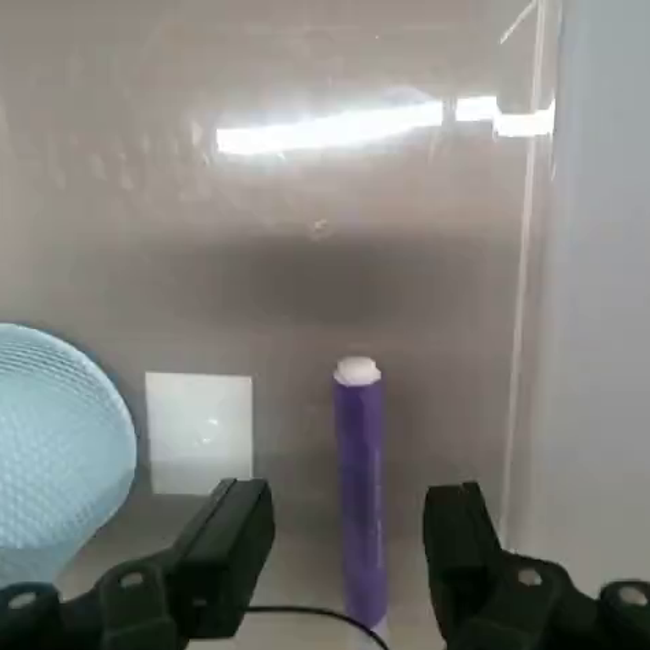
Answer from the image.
**How far does the blue pencil holder at column 23, row 453 lie from the point of view of this shot? Answer in cm. No need to be exact.**
13

**What depth would a depth sensor at the camera report for the purple marker at column 357, row 479? Answer in cm. No need to be exact.**
18

**Let me check the distance from the purple marker at column 357, row 479 to the blue pencil holder at column 23, row 453. Answer in cm. No need to be exact.**
10

